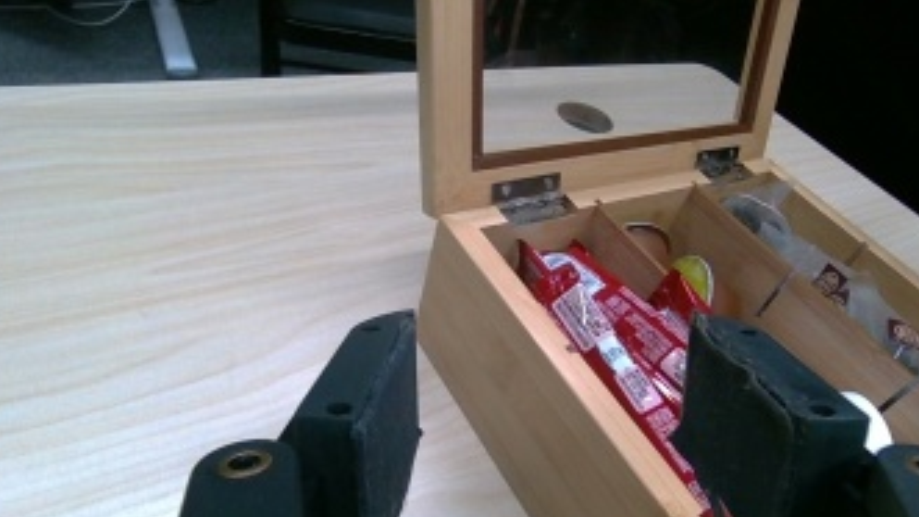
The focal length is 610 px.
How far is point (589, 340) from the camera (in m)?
0.219
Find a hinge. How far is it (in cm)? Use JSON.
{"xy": [528, 198], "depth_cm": 27.0}
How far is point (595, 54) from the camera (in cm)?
27.9
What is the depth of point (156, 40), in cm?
160.3
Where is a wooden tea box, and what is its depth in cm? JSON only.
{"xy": [573, 151], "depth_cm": 27.8}
